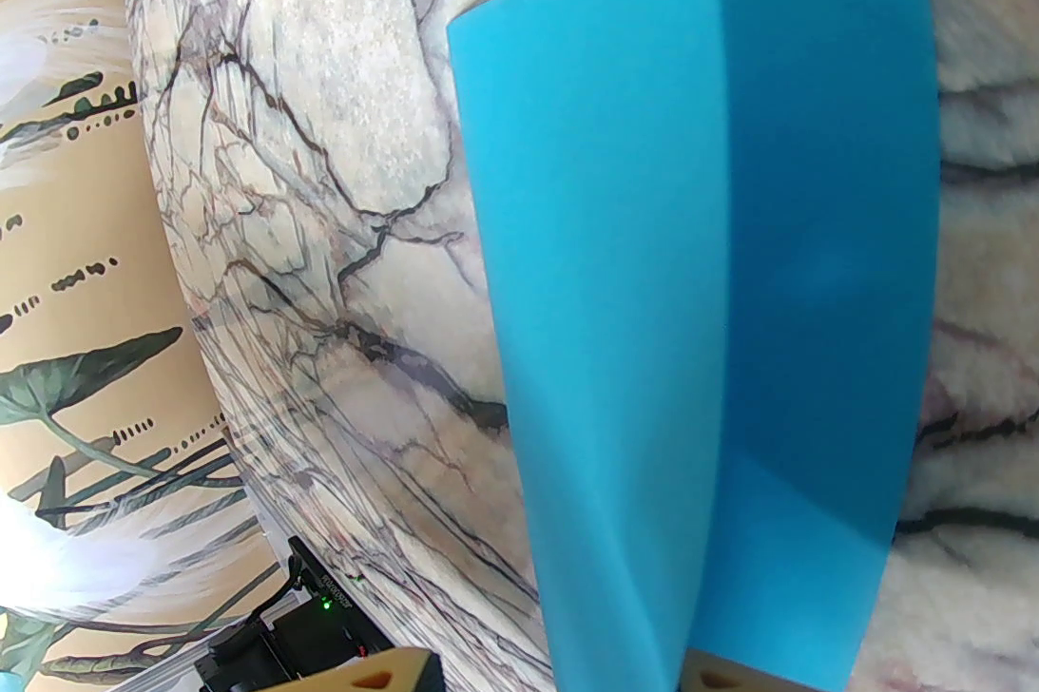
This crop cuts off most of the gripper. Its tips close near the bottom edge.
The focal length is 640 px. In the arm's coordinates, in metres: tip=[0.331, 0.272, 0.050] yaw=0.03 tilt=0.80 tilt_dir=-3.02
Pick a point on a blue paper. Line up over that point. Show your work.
Blue paper: pixel (686, 139)
Spot straight below the gripper: (719, 531)
Offset right in the picture ≈ -0.014 m
Offset up in the picture ≈ 0.069 m
Picture right, in the arm's axes = (cos(yaw), sin(yaw)) = (cos(0.03), sin(0.03)) = (1.000, 0.030)
Picture up, in the arm's axes = (-sin(yaw), cos(yaw)) = (-0.030, 1.000)
Move = offset right × picture right + offset up × picture up = -0.014 × (1.000, 0.030) + 0.069 × (-0.030, 1.000) = (-0.016, 0.069) m
Target = tip + move = (0.331, 0.272) + (-0.016, 0.069) = (0.315, 0.341) m
Distance to move = √((-0.016)² + 0.069²) = 0.071 m
Lined up before the move (within 0.02 m)? 0.071 ≥ 0.02, so no
